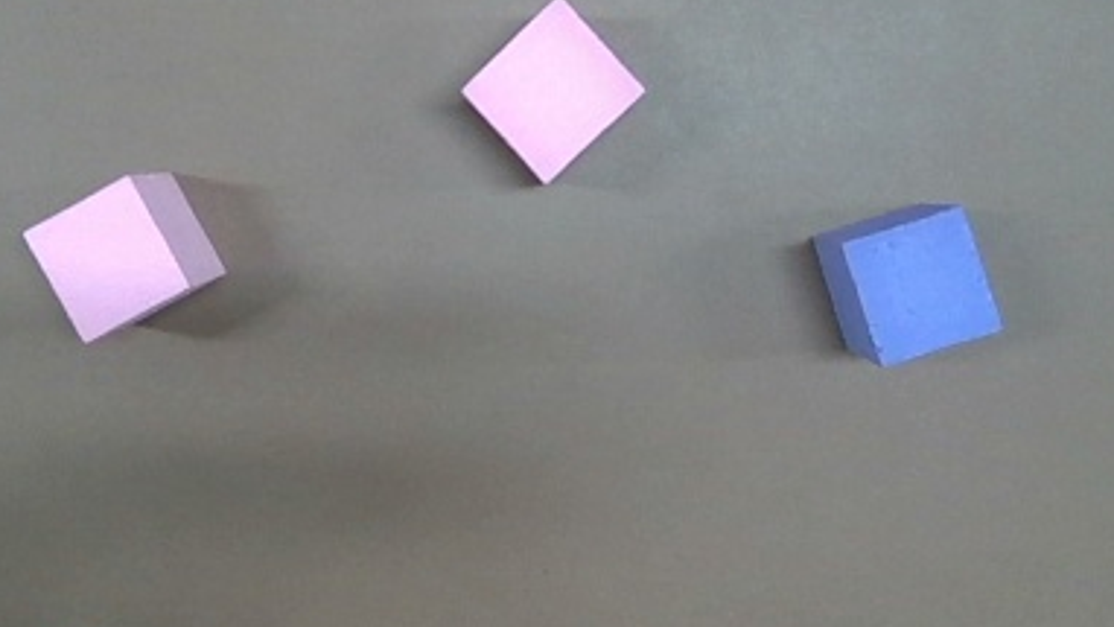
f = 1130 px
> Dragging the purple block near <908, 275> to the right in the image: away from the centre or toward the centre?
away from the centre
> Which way, right or left in the camera view, would the pink block near <549, 91> need to slide to close the horizontal gap with the purple block near <908, 275>?
right
